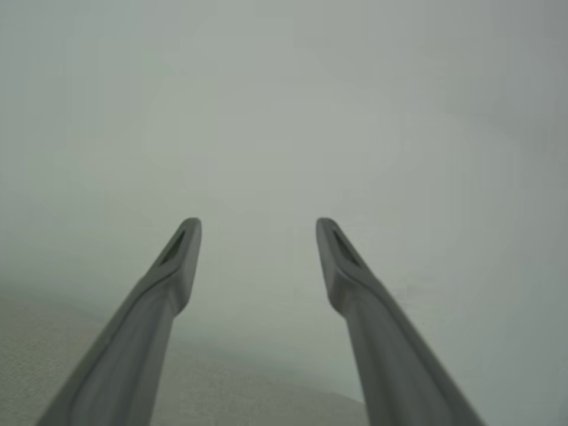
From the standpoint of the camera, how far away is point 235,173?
510 mm

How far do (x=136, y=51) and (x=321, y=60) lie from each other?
0.31 meters

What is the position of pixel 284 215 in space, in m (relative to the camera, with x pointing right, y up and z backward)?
(-0.001, -0.002, -0.527)

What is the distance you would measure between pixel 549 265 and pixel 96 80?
880 mm

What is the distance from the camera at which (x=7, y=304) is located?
371 mm

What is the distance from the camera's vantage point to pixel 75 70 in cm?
46.6

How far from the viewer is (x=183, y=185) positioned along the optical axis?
20.15 inches

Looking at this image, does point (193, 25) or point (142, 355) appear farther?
point (193, 25)

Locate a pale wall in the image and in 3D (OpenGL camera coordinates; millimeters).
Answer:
(256, 88), at (-47, 211, -481)

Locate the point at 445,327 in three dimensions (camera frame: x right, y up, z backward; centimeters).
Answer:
(30.5, -21.7, -57.9)

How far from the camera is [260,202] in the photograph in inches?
20.54

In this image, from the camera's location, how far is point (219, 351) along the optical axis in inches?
22.99

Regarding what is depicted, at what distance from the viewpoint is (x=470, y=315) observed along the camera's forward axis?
1.883 feet

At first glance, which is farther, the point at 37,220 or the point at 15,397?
the point at 37,220

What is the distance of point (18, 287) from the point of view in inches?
21.71

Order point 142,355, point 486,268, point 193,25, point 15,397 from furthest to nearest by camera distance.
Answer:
1. point 486,268
2. point 193,25
3. point 15,397
4. point 142,355

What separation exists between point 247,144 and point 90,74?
306 mm

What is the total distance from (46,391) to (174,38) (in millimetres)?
524
